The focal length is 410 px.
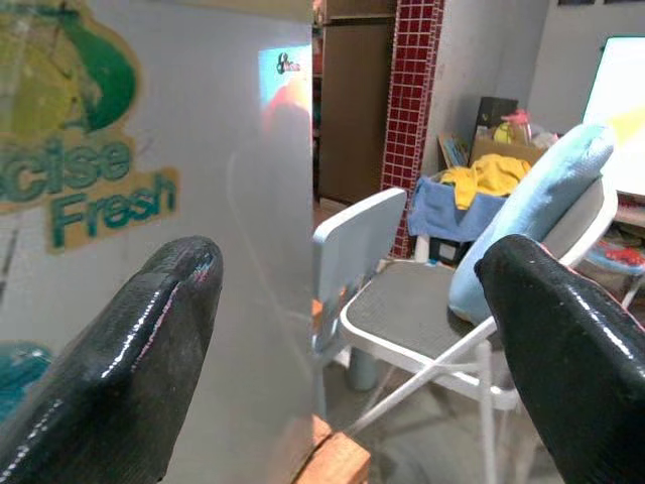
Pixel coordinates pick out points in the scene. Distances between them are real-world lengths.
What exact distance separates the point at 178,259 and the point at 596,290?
78mm

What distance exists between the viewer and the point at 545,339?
75 mm

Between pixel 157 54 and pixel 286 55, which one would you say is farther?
pixel 286 55

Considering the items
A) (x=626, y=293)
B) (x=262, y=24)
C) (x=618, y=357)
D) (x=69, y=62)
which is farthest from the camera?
(x=626, y=293)

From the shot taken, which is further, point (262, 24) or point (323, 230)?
point (323, 230)

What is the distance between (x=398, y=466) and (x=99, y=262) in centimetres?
91.4

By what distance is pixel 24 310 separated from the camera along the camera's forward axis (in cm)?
30.5

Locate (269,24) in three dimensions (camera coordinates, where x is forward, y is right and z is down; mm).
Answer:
(462, -63, -245)

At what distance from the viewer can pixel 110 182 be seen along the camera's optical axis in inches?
13.33

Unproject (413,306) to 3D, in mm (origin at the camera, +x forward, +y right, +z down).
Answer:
(932, 205, 155)

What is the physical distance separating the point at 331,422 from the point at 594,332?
1108 mm

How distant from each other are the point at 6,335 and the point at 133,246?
11.3cm

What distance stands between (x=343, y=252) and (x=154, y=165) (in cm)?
53.5

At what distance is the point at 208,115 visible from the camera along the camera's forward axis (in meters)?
0.412

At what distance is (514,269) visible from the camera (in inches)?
3.45

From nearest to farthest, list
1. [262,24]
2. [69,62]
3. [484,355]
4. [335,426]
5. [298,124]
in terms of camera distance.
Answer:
[69,62]
[262,24]
[298,124]
[484,355]
[335,426]

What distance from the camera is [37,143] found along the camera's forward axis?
0.948 feet

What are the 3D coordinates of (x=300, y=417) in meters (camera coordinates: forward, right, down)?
(0.749, -0.043, 0.331)

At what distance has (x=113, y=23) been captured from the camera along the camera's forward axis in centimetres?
31.4

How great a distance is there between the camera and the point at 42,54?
280mm

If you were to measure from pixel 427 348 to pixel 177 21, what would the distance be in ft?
2.299

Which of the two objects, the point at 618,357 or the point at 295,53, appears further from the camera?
the point at 295,53

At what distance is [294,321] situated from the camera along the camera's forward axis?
2.154 feet
